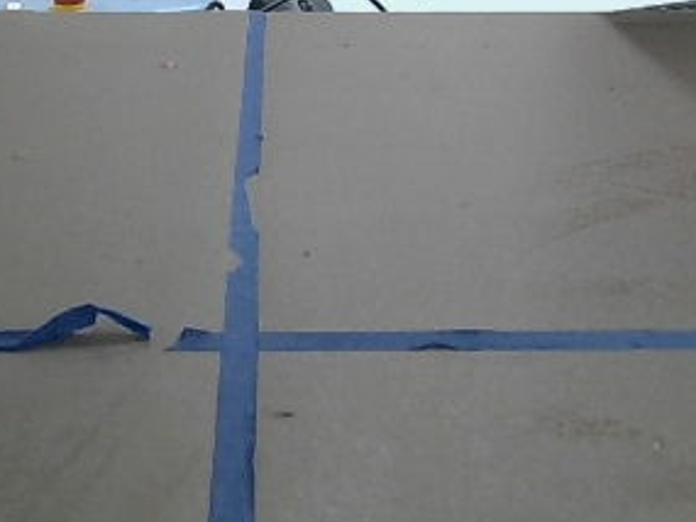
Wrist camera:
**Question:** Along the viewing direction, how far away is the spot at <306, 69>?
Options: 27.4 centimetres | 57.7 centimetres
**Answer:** 57.7 centimetres

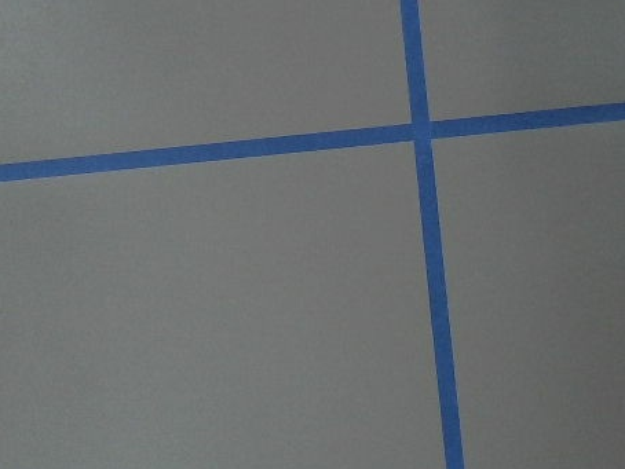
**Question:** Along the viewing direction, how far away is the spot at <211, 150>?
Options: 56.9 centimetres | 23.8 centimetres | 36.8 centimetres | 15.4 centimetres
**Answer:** 36.8 centimetres

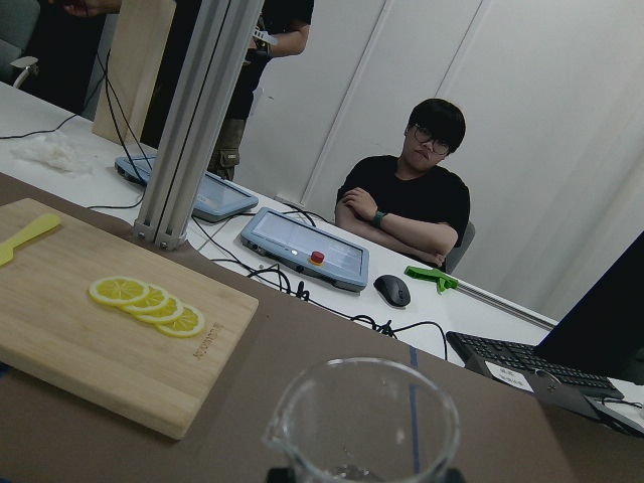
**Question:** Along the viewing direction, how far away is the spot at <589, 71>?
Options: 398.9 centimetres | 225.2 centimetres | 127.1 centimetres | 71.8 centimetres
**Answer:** 225.2 centimetres

